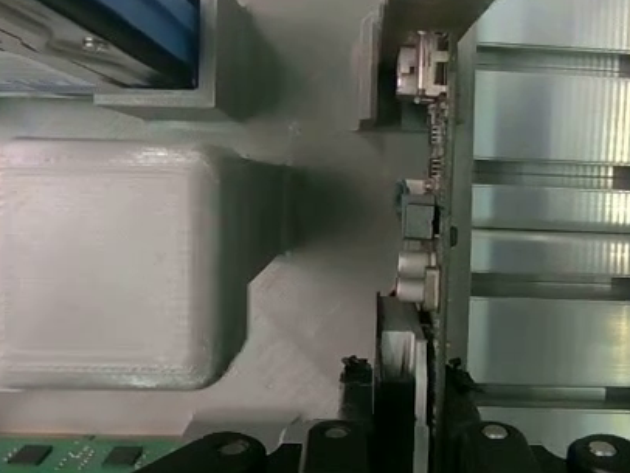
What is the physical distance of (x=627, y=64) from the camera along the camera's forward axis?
7.95 inches

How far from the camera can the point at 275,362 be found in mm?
215

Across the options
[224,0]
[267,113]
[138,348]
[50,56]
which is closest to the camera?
[138,348]

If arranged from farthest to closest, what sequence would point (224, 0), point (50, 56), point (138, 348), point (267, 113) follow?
point (267, 113) > point (224, 0) > point (50, 56) > point (138, 348)

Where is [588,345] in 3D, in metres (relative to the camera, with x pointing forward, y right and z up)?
(0.212, 0.098, -0.039)

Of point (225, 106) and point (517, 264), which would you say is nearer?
point (225, 106)

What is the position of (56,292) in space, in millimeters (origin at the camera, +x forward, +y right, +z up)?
(70, -28, -6)

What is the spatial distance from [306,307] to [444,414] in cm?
9.1

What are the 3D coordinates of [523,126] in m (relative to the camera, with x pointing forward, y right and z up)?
(0.207, 0.073, 0.039)

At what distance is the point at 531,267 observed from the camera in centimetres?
21.2

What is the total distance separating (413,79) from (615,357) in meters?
0.14

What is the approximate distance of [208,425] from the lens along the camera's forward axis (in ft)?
0.71

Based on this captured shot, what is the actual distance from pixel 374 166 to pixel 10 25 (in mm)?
122

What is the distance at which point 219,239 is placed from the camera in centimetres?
7.1

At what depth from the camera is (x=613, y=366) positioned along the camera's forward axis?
0.21m

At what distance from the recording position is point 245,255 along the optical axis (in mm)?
81

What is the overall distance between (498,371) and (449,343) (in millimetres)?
24

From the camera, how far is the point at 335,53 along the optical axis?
0.20m

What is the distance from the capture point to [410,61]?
13.3 centimetres

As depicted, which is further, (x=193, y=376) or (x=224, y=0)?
(x=224, y=0)

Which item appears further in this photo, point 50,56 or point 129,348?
point 50,56

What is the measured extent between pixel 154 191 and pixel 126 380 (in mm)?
21

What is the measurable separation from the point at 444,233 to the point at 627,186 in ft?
0.36
